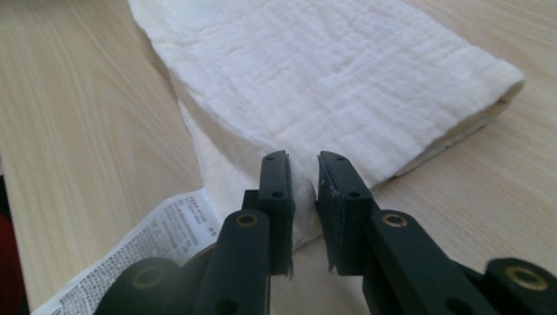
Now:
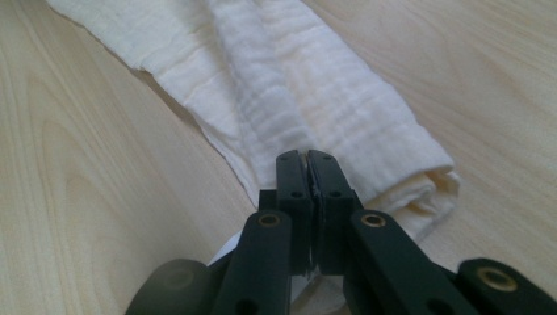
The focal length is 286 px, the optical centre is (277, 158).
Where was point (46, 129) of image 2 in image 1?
[112, 113]
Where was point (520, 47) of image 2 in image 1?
[532, 29]
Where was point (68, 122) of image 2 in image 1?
[131, 107]
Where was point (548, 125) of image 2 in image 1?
out of view
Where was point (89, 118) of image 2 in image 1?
[150, 103]
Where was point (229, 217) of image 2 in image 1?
hidden
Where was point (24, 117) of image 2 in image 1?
[92, 104]
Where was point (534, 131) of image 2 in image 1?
[549, 97]
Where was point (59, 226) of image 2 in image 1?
[131, 189]
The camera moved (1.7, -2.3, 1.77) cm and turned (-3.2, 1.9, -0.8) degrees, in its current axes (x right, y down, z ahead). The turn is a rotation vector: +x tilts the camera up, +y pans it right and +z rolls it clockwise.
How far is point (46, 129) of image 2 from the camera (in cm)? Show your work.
Same point in image 1: (112, 113)
Lens distortion: small
Corrected for the turn = (112, 113) rotated by (3.2, -1.9, 0.8) degrees = (98, 93)
Disparity in x = 98 - 46 = 52 px
Pixels from centre = 98 - 277 = -179 px
Depth = (focal length × move right - pixels from centre × move ahead) / disparity = (286 × 1.7 - (-179) × 1.77) / 52 = (486.2 - (-316.83)) / 52 = 803.03 / 52 = 15.4 cm
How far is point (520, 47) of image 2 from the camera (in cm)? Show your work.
Same point in image 1: (532, 29)
Lens distortion: small
Corrected for the turn = (532, 29) rotated by (3.2, -1.9, 0.8) degrees = (524, 17)
Disparity in y = 17 - 47 = -30 px
Pixels from centre = 17 - 158 = -141 px
Depth = (focal length × move down - pixels from centre × move ahead) / disparity = (286 × (-2.3) - (-141) × 1.77) / (-30) = (-657.8 - (-249.57)) / (-30) = -408.23 / (-30) = 13.6 cm
